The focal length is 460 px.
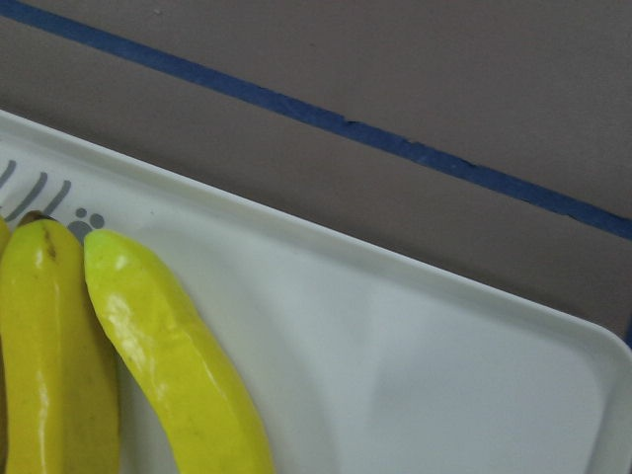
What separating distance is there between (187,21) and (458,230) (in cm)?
16.9

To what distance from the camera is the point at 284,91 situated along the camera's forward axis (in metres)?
0.226

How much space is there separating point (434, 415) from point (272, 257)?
103mm

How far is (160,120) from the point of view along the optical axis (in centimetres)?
22.3

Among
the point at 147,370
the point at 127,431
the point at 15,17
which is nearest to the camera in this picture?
the point at 147,370

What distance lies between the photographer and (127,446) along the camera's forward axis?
0.206 meters

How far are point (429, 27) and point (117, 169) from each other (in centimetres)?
16.8

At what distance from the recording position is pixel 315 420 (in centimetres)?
20.9

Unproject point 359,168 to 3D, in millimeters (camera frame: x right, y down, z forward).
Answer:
(21, -35, 222)

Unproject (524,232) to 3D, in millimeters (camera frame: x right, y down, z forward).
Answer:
(100, -3, 220)

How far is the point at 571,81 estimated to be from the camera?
0.228 metres

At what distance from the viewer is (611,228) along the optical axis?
22.1 centimetres

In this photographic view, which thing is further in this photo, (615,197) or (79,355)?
(615,197)

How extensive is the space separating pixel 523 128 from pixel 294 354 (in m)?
0.155

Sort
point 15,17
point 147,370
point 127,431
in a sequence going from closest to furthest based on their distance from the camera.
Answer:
point 147,370
point 127,431
point 15,17

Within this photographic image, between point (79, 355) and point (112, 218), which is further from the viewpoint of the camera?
point (112, 218)

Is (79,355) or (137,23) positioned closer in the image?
(79,355)

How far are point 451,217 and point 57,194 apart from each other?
0.188 metres

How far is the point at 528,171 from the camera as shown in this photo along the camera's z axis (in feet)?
0.733

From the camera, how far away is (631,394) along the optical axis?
20.5 centimetres

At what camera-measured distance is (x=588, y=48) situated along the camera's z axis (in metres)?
0.230

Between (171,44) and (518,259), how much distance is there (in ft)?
0.653

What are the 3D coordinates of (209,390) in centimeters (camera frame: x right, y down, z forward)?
(-4.1, 5.8, 17.8)
